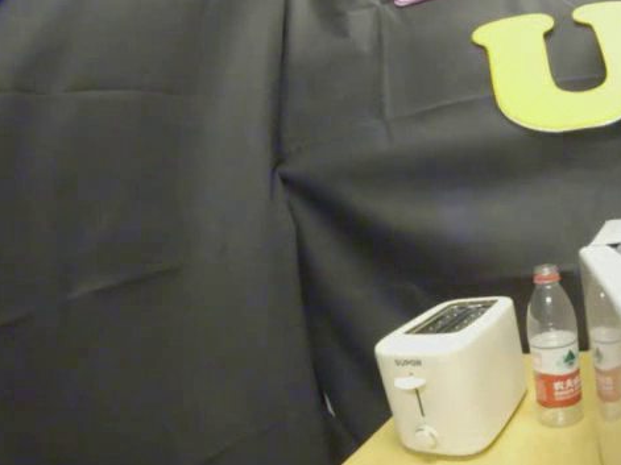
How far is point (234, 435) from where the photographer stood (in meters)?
0.756

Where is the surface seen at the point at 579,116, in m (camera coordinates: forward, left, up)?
(0.630, -0.454, 0.264)

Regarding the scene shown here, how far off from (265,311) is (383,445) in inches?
18.04

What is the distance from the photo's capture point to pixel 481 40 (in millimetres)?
755

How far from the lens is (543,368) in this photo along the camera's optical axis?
438 mm

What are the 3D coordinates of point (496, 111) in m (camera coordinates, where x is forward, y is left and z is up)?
(0.730, -0.329, 0.277)

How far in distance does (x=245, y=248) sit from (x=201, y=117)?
34.3cm

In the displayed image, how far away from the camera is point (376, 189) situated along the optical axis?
87.9 centimetres

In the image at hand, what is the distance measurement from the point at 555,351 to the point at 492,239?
1.147 feet

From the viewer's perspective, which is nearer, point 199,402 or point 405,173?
point 199,402

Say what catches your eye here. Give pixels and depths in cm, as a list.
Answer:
- white toaster (451, 376): 42.5 cm

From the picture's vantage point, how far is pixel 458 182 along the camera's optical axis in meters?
0.782

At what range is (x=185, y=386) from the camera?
72.9 cm

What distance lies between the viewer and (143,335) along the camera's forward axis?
708mm

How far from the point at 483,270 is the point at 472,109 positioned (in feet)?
1.200

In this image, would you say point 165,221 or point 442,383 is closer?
point 442,383

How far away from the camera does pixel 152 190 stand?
791 mm

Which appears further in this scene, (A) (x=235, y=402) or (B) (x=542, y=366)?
(A) (x=235, y=402)
